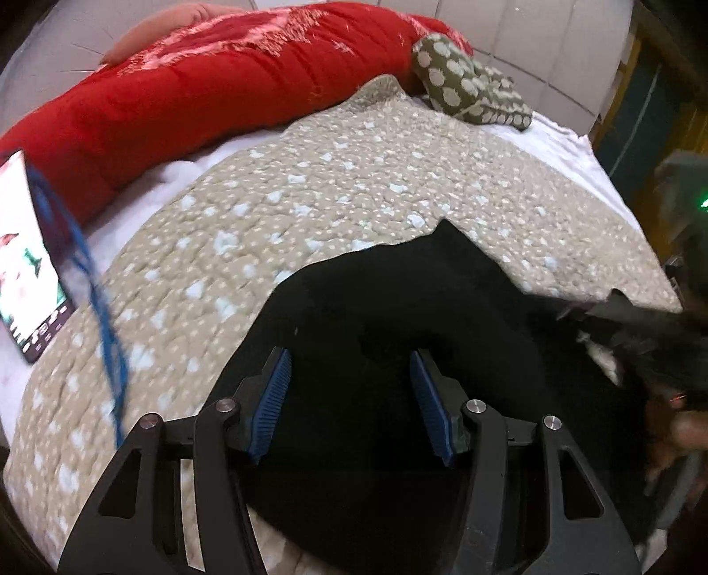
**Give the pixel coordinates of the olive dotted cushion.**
column 464, row 87

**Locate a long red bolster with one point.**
column 198, row 87

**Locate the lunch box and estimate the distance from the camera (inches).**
I'd need a view that shows the lunch box, and this one doesn't.

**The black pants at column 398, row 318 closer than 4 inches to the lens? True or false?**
false

